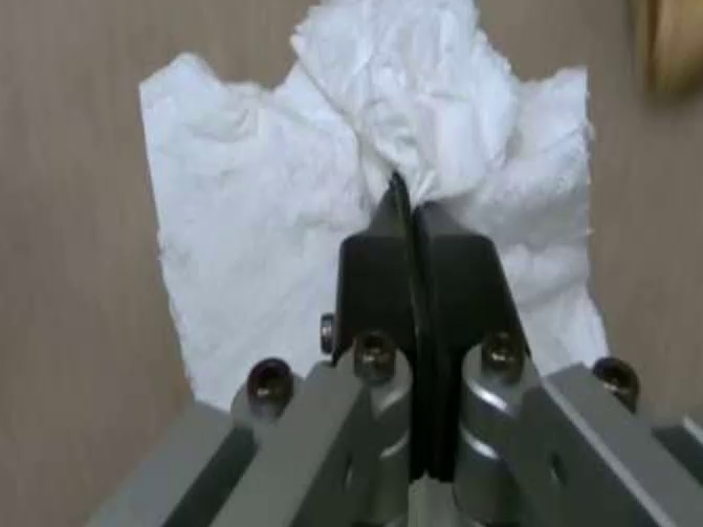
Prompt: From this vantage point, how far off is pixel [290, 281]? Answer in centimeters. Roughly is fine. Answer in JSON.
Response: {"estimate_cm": 15}

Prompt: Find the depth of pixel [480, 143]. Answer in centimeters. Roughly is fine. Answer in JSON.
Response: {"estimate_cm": 14}

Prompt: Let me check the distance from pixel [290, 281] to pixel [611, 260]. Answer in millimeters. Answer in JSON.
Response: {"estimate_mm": 116}

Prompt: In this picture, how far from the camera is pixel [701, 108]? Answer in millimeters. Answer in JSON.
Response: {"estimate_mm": 221}

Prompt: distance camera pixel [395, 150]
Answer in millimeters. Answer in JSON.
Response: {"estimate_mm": 141}

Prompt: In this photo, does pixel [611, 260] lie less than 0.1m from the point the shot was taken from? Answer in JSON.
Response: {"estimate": false}

